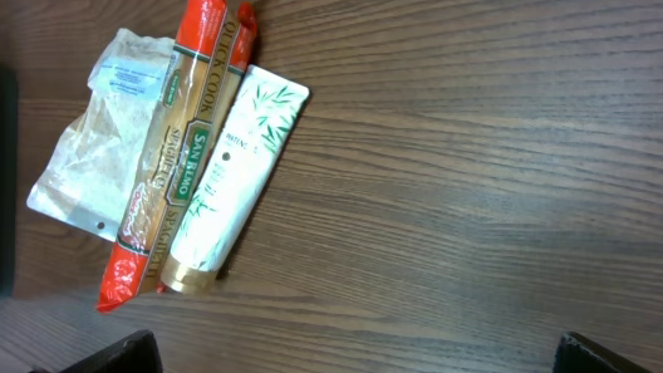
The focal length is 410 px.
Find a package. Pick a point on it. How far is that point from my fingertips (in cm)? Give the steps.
Where the fingertips would meet: pixel (353, 354), depth: about 9.5 cm
Package: pixel (216, 33), depth: about 33.4 cm
Ahead = object depth - fingertip depth = 33.4 - 9.5 = 23.9 cm
Right of the fingertips: about -11.3 cm
Down from the fingertips: about -17.7 cm
Straight-line distance = sqrt(ahead^2 + right^2 + down^2) = sqrt(23.9^2 + (-11.3)^2 + (-17.7)^2) = 31.8 cm
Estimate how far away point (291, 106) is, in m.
0.35
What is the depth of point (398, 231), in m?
0.33
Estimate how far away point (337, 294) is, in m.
0.35
